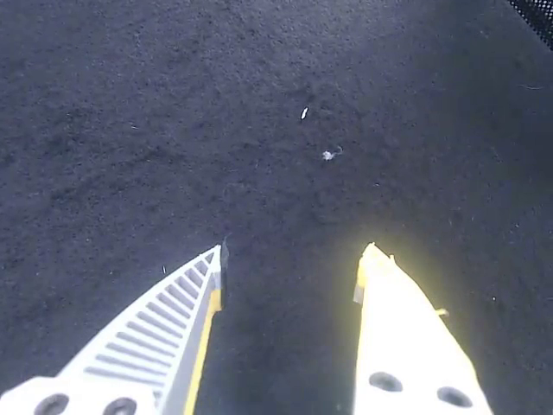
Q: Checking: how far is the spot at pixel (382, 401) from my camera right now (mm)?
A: About 72 mm from the camera.
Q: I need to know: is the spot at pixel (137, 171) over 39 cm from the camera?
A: No
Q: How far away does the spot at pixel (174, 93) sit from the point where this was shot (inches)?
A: Estimated at 7.9 in.
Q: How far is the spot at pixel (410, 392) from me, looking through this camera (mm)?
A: Somewhere near 74 mm.
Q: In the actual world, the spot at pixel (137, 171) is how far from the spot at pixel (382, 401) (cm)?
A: They're about 14.6 cm apart.
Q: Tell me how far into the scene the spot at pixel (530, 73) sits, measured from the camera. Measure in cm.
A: Maybe 32.2 cm.
